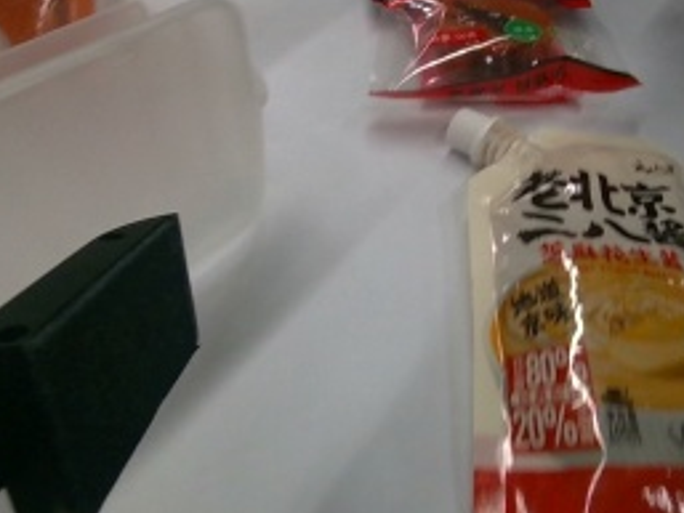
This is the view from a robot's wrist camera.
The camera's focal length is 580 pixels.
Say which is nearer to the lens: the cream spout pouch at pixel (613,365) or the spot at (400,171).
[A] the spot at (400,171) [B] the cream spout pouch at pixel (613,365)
B
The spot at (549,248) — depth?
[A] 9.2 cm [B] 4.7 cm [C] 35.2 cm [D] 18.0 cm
D
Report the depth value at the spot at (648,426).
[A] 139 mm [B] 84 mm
A
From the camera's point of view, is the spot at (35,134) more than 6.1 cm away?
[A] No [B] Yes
B
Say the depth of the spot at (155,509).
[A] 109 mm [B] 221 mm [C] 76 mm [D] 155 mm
D
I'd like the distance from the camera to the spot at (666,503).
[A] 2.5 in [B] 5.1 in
B
